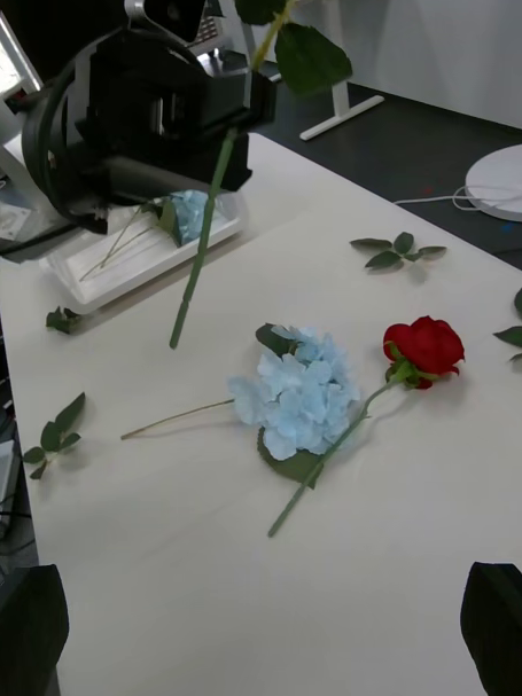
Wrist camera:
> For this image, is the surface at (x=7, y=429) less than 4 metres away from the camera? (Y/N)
Y
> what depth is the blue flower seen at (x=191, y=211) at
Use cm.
about 85.3 centimetres
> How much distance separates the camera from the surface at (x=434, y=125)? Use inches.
about 95.3 inches
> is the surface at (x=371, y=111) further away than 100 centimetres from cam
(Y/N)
Y
